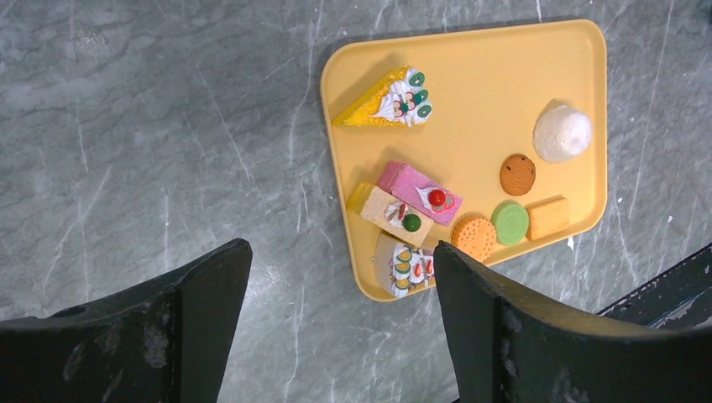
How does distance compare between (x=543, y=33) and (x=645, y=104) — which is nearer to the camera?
(x=543, y=33)

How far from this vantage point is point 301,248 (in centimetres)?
30.7

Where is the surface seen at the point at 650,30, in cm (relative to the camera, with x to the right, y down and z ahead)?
(33.3, -19.6, 40.5)

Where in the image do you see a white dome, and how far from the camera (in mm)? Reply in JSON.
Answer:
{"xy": [562, 133], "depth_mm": 350}

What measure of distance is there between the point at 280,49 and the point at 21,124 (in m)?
0.175

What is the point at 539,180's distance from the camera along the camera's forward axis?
383 millimetres

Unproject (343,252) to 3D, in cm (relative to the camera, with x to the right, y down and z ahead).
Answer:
(-1.0, 4.3, 32.1)

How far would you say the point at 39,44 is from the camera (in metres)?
0.224

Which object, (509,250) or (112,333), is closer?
(112,333)

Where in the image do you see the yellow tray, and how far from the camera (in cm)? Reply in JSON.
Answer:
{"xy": [470, 59], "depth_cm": 32.9}

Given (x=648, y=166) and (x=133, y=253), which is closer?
(x=133, y=253)

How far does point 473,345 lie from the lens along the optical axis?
3.92 inches

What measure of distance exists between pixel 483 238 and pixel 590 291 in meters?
0.204

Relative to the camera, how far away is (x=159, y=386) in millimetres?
81

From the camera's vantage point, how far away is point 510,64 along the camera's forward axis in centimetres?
34.5

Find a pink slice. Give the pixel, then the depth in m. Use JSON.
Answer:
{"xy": [411, 189], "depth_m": 0.292}

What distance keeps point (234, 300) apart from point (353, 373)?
0.255 m

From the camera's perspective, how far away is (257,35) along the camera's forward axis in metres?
0.266

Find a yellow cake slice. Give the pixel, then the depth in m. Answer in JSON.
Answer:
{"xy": [381, 101], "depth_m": 0.269}

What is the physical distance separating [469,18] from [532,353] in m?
0.330

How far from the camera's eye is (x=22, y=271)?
0.241 meters
